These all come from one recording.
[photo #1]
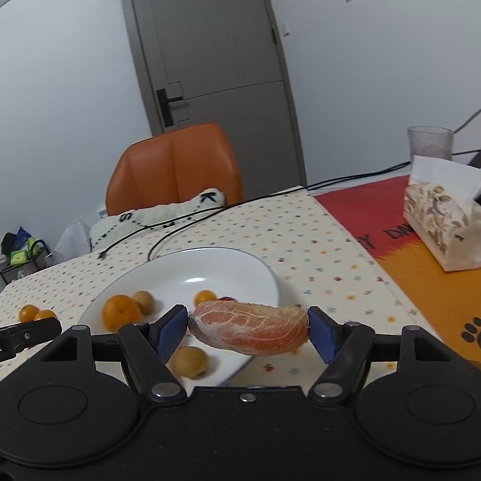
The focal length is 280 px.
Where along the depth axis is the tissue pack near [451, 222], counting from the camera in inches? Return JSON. {"estimate_in": 8.9}
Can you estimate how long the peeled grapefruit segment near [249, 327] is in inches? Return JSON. {"estimate_in": 2.2}
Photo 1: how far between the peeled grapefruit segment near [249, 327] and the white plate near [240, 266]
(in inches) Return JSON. {"estimate_in": 6.5}
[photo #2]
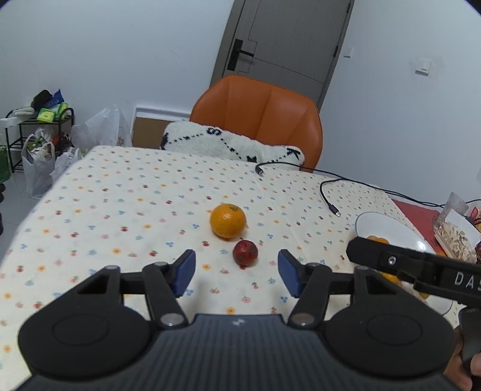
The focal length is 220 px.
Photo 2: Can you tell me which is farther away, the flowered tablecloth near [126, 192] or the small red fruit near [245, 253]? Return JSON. {"estimate": "flowered tablecloth"}
